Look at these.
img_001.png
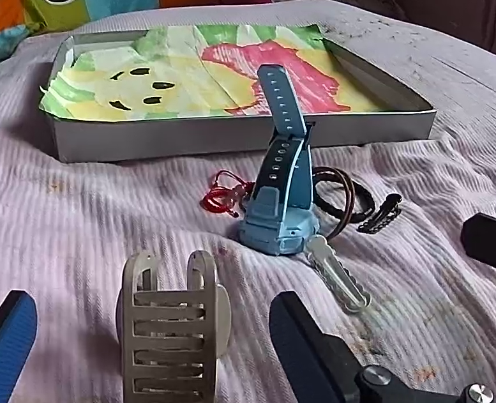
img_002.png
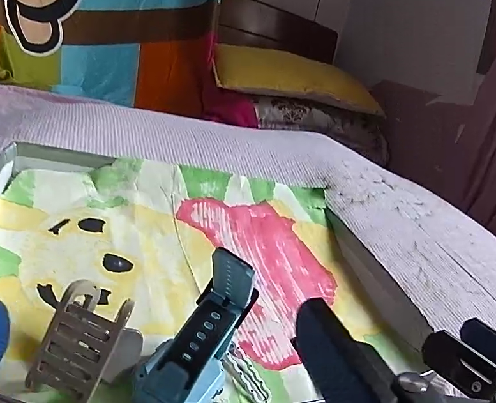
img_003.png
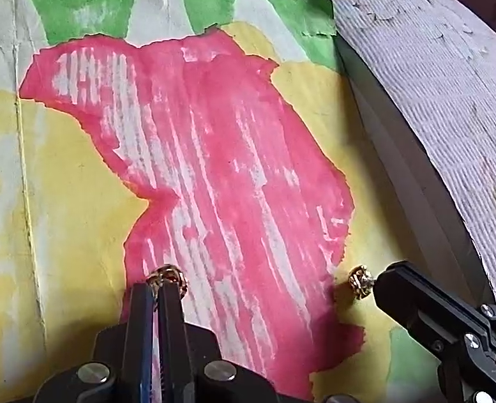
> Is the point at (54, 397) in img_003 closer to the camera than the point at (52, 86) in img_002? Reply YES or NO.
YES
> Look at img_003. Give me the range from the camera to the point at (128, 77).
17.1 cm
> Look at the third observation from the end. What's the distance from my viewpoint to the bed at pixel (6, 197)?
19.7 cm
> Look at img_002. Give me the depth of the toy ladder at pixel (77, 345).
14.9 cm
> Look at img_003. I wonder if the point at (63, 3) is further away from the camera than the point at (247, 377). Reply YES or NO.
YES
